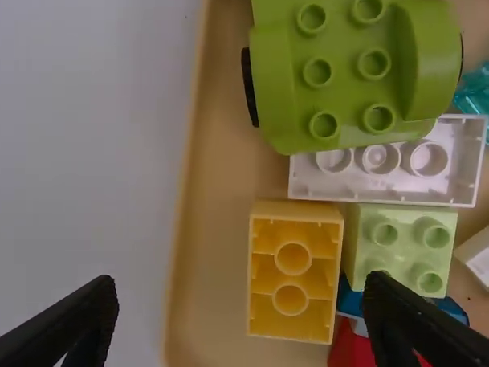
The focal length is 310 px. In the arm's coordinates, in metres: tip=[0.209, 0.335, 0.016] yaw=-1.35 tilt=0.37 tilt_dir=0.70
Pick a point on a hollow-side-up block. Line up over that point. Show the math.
Hollow-side-up block: pixel (292, 271)
Where the gripper would land: (251, 260)
Gap right in the picture ≈ 0.016 m
Gap up in the picture ≈ -0.004 m
Picture right, in the arm's axes = (cos(yaw), sin(yaw)) = (cos(-1.35), sin(-1.35)) = (0.219, -0.976)
Picture up, in the arm's axes = (-sin(yaw), cos(yaw)) = (0.976, 0.219)
Move = gap right * picture right + gap up * picture up = 0.016 * (0.219, -0.976) + (-0.004) * (0.976, 0.219) = (0.000, -0.016) m
Target = tip + move = (0.209, 0.335) + (0.000, -0.016) = (0.209, 0.319) m
Length of the move = sqrt(0.000^2 + (-0.016)^2) = 0.016 m
Already lined up (within 0.02 m)? 0.016 < 0.02, so yes
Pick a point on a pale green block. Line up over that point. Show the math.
Pale green block: pixel (402, 250)
Where the gripper would land: (251, 260)
Gap right in the picture ≈ 0.055 m
Gap up in the picture ≈ 0.004 m
Picture right, in the arm's axes = (cos(yaw), sin(yaw)) = (cos(-1.35), sin(-1.35)) = (0.219, -0.976)
Picture up, in the arm's axes = (-sin(yaw), cos(yaw)) = (0.976, 0.219)
Move = gap right * picture right + gap up * picture up = 0.055 * (0.219, -0.976) + 0.004 * (0.976, 0.219) = (0.016, -0.053) m
Target = tip + move = (0.209, 0.335) + (0.016, -0.053) = (0.225, 0.282) m
Length of the move = sqrt(0.016^2 + (-0.053)^2) = 0.055 m
Already lined up (within 0.02 m)? 0.055 >= 0.02, so no
